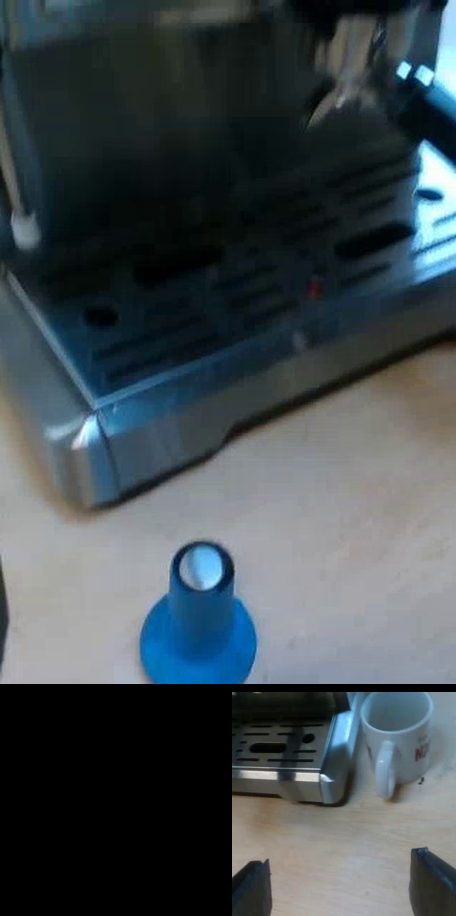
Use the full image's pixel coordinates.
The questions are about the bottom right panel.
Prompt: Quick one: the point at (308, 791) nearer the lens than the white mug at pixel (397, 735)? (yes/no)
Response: no

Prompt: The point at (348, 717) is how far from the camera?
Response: The depth is 41.0 centimetres.

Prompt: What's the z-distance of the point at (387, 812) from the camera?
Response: Its depth is about 38.1 centimetres.

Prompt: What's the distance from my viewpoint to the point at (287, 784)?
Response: Depth: 37.7 centimetres.

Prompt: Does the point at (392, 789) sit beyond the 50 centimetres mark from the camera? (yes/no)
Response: no

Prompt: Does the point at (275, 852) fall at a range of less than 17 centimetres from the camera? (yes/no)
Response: no

